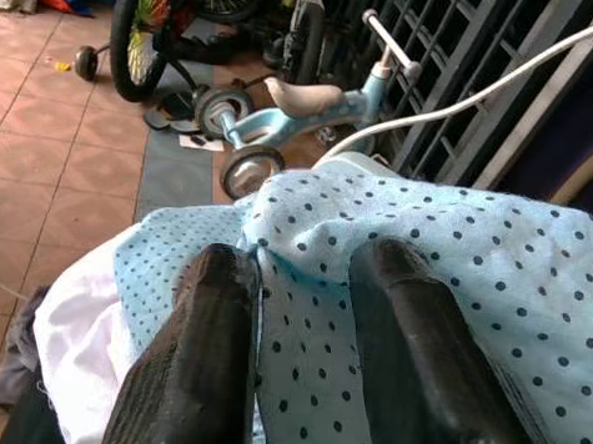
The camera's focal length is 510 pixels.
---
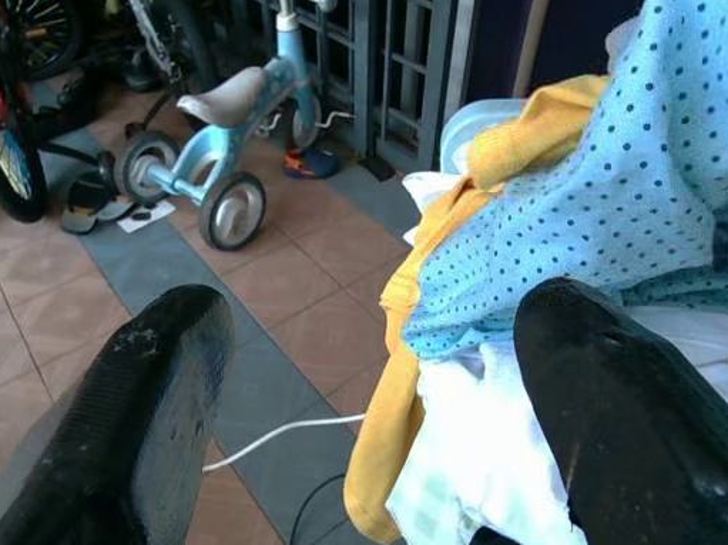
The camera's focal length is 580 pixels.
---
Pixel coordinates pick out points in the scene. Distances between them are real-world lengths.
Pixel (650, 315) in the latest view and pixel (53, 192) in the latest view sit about 1.388 metres from each other.
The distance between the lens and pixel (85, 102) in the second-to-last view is 1.367 metres.
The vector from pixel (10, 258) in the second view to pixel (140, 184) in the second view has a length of 0.308 metres.
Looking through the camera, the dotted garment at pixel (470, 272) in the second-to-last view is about 0.102 metres away.
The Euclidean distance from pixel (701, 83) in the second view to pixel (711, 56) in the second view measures 0.007 metres.
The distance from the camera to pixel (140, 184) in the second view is 1.241 metres.
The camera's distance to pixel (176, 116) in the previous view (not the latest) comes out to 1.405 metres.
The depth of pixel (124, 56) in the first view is 1.240 metres.
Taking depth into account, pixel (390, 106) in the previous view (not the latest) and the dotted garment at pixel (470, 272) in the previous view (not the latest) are 1.460 metres apart.
